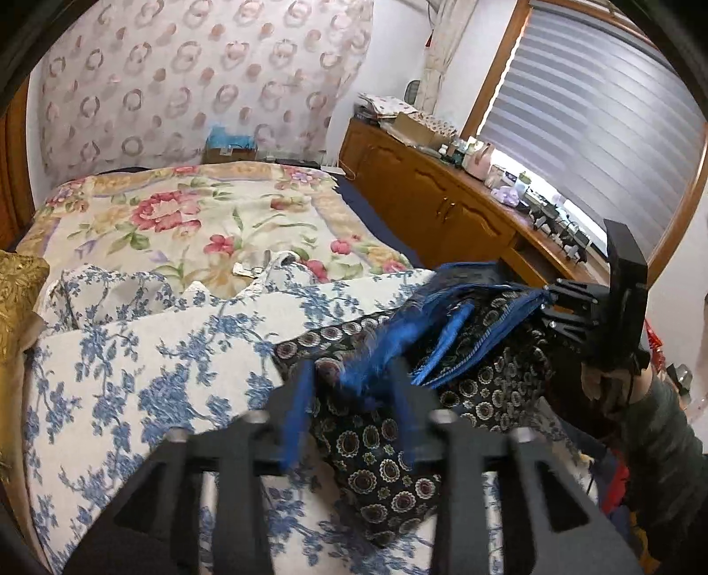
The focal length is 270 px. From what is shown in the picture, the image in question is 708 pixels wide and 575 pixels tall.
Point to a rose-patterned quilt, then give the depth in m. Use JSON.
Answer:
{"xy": [190, 221], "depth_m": 0.705}

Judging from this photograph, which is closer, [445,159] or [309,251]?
[309,251]

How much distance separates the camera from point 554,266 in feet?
3.000

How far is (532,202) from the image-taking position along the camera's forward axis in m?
1.172

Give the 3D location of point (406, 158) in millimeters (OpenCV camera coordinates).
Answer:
(324, -794, 1431)

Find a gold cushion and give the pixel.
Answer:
(18, 292)

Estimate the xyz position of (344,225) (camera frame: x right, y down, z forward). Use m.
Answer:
(-0.027, -0.243, 0.948)

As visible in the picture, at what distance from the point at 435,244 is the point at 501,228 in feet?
1.296

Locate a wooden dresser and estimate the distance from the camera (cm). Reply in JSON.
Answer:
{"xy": [443, 208], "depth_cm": 130.0}

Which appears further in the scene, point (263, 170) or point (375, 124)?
point (375, 124)

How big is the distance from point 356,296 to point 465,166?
58.75 inches

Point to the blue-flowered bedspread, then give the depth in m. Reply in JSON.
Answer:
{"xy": [146, 375], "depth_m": 0.162}

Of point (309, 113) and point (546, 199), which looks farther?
point (309, 113)

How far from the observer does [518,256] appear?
1020 mm

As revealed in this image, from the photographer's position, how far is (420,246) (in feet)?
4.843

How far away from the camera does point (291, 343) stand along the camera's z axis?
0.216 meters

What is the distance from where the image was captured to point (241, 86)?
1.216 m

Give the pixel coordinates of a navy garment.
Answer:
(390,460)

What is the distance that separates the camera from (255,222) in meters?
0.795

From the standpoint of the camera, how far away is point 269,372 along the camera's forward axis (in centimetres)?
20.7

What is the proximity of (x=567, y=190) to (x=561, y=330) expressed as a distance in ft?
4.825

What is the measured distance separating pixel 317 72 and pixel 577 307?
191.4 centimetres
